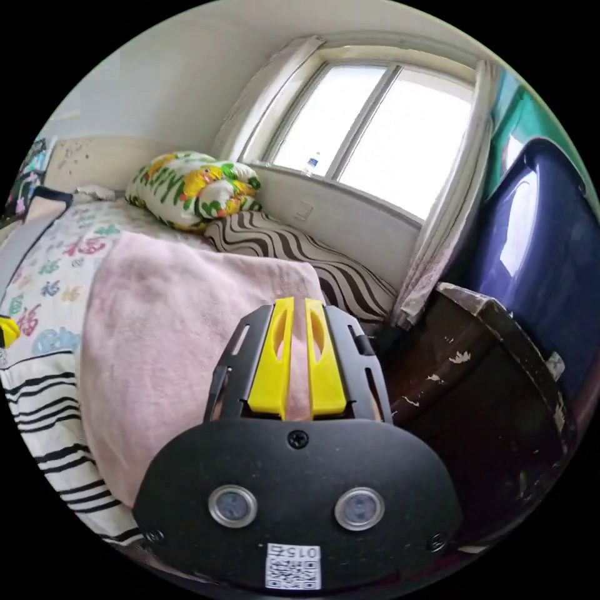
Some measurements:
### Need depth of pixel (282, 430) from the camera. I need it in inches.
1.8 inches

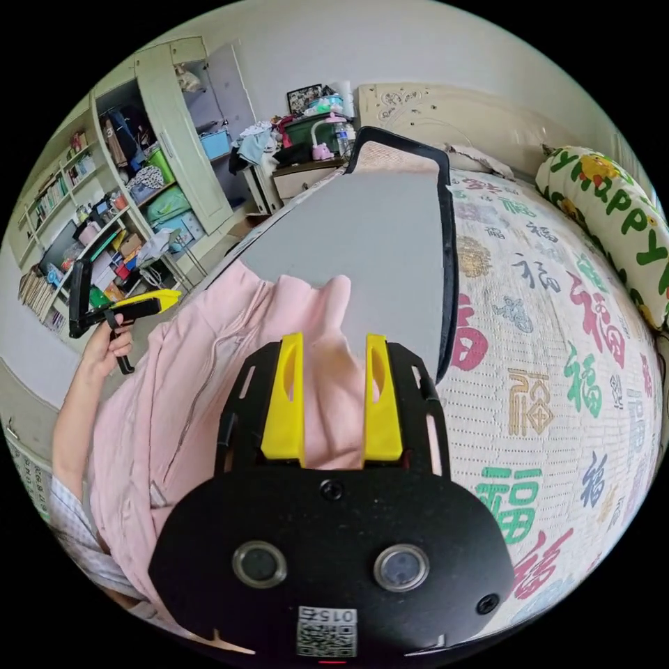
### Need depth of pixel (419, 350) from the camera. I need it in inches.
8.6 inches

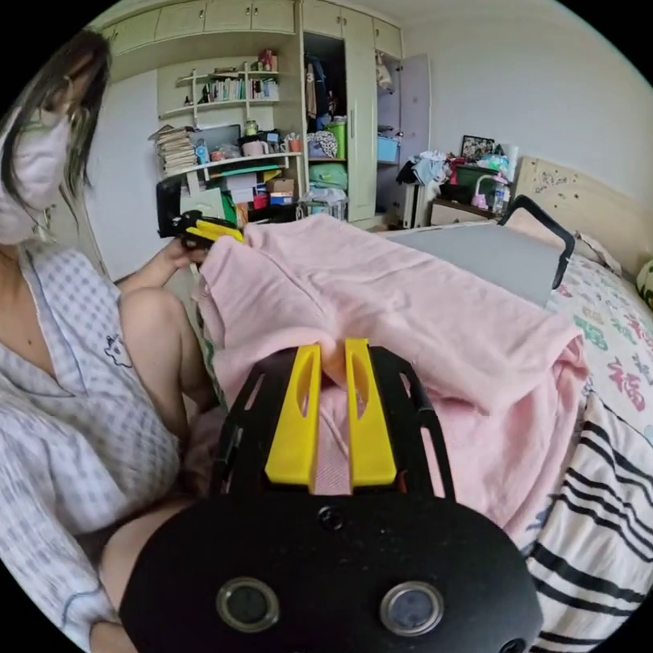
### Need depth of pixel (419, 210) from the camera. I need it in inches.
73.5 inches

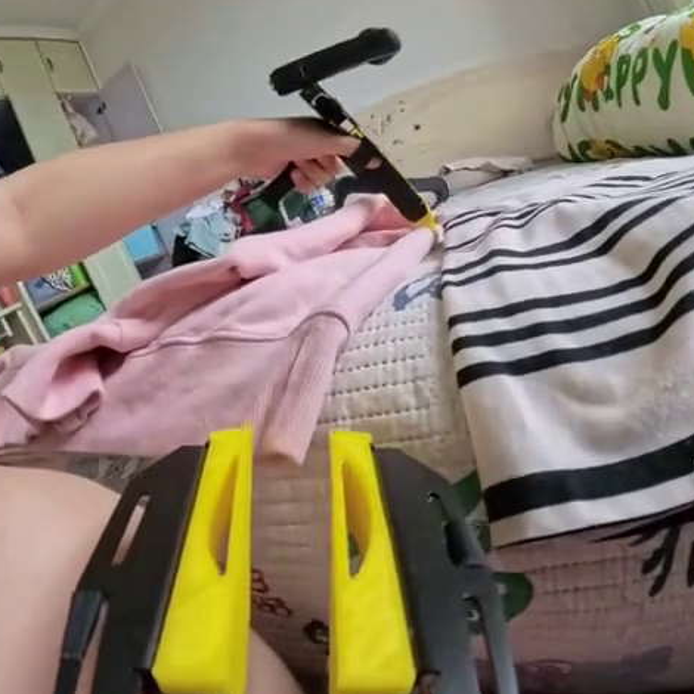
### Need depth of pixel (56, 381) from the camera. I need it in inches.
10.0 inches

